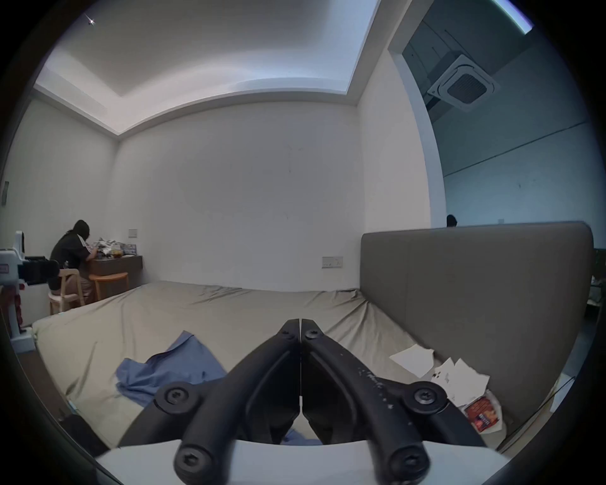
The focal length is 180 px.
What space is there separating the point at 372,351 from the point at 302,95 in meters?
2.058

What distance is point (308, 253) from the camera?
1.483 m

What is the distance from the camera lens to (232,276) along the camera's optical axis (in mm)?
1466

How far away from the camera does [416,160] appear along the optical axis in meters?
0.730

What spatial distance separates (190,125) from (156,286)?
1.690 metres

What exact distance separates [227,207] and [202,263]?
556 mm

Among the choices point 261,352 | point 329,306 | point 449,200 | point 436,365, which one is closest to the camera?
point 261,352

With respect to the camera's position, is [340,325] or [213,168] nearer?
[340,325]

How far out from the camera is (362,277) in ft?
4.537

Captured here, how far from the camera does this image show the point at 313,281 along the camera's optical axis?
148.8cm

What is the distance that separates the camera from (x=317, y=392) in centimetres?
6.9

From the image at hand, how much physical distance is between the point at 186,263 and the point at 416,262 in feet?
5.811

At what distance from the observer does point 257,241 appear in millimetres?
1468

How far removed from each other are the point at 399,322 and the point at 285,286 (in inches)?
37.83

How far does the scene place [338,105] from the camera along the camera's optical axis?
4.821 ft

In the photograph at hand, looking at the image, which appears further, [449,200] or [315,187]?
[449,200]

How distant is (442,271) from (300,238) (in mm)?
1109

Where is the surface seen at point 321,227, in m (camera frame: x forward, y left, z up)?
(1.482, -0.152, 0.130)

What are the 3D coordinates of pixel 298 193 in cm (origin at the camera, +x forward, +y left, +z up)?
(147.1, 3.8, 42.1)

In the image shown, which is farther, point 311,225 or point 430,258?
point 311,225

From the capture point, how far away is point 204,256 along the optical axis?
1455 mm

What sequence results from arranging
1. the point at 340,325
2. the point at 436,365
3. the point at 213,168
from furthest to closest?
the point at 213,168 > the point at 340,325 > the point at 436,365

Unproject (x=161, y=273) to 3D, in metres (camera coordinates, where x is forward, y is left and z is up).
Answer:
(1.444, 1.453, -0.316)
